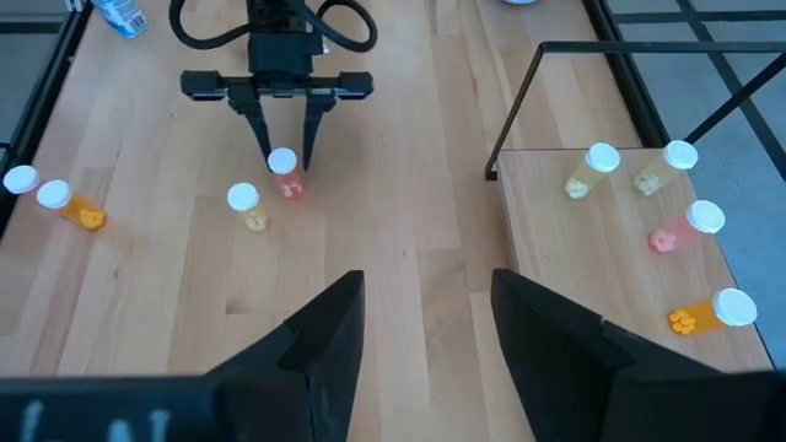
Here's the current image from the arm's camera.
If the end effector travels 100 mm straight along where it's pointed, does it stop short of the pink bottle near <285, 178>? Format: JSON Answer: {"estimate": true}
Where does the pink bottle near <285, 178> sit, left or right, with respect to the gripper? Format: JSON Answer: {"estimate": "left"}
